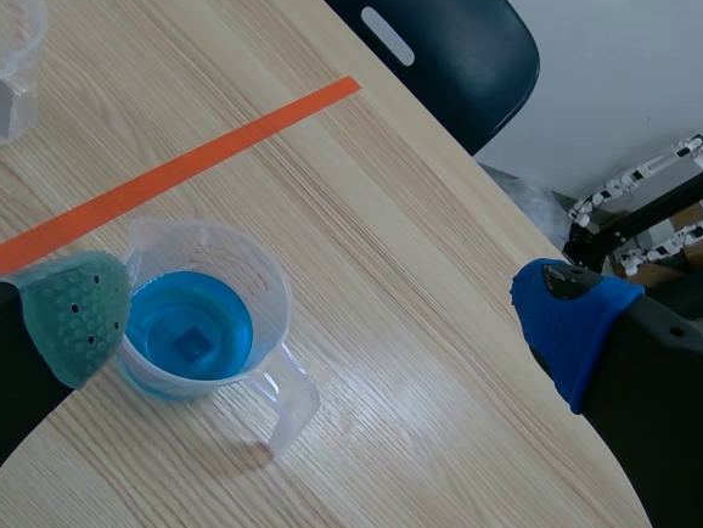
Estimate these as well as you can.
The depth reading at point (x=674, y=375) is 3.0 in.
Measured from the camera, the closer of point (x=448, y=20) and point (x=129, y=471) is point (x=129, y=471).
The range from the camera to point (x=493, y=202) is 21.3 in.
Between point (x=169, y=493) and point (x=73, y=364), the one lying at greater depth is point (x=169, y=493).
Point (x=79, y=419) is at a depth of 10.9 in.
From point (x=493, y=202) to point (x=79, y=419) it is 17.5 in.
